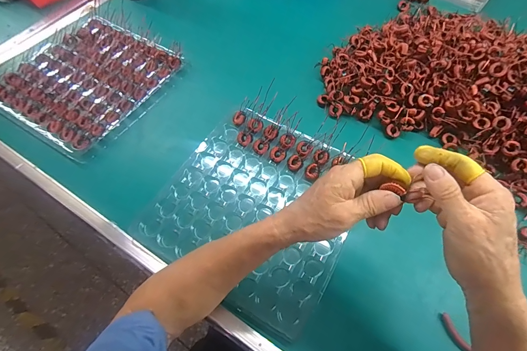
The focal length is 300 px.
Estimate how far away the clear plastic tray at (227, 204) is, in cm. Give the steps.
Opposite edges: (172, 176), (328, 284)
Actual size ≈ 29.8 cm
Apparent size = √((328 − 172)² + (284 − 176)²) = 190 px
Distance = focal length × actual size / apparent size = 300 × 29.8 / 190 = 47.1 cm
